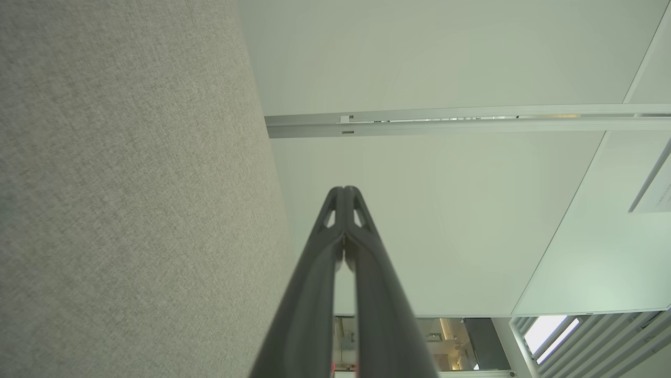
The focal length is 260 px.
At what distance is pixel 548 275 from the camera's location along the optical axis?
0.99m

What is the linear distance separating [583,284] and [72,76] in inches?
60.67

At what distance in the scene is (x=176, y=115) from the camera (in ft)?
0.66

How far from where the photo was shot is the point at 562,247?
909 mm

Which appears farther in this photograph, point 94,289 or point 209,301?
point 209,301

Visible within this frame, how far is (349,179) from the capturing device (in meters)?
0.83

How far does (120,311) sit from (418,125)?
0.70 meters

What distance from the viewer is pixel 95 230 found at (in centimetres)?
13.7

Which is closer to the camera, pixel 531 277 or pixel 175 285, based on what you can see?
pixel 175 285

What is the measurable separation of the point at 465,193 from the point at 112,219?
865mm

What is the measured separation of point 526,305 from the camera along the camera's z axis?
3.607 ft

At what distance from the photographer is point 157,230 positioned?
0.18 meters

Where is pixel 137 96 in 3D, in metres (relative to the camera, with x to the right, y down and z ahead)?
(-0.131, -0.054, 0.164)

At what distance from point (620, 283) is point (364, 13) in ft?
4.76

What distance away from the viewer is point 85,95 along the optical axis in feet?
0.43

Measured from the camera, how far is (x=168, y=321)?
186 millimetres

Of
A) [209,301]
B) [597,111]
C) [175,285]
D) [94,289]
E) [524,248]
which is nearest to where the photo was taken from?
[94,289]

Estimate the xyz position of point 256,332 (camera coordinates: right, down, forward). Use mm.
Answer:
(-105, 203, 332)

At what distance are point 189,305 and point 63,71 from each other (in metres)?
0.18

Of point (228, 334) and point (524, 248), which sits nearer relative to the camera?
point (228, 334)

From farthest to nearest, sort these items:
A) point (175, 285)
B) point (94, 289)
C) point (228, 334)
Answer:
point (228, 334), point (175, 285), point (94, 289)

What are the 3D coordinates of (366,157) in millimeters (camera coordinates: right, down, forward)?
(91, -66, 783)

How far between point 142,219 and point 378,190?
72.5cm
